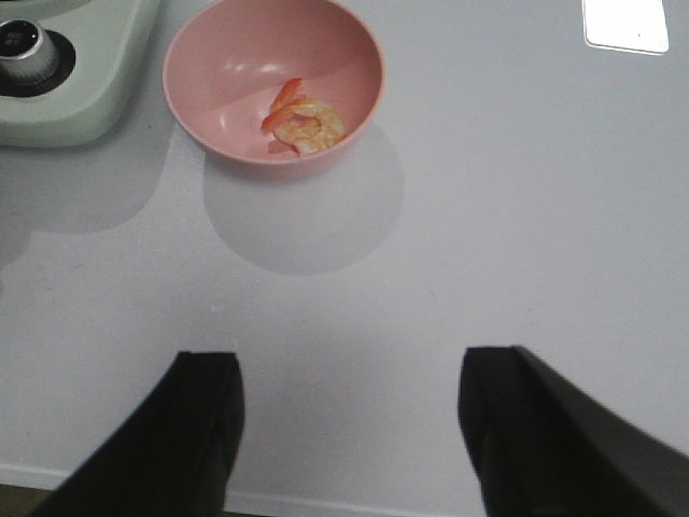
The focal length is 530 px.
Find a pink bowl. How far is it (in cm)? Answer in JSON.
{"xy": [230, 58], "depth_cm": 35.8}
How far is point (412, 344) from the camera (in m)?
0.320
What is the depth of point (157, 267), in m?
0.333
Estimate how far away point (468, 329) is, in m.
0.325
